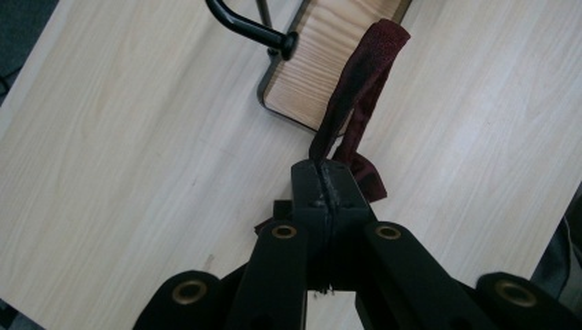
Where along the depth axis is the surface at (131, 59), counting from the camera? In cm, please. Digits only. 33.8
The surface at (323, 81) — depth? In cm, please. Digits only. 30.8
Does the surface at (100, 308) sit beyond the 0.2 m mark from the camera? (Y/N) Y
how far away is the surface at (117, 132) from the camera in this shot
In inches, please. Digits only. 13.2
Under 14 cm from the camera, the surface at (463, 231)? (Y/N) N
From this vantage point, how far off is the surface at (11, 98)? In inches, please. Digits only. 13.8
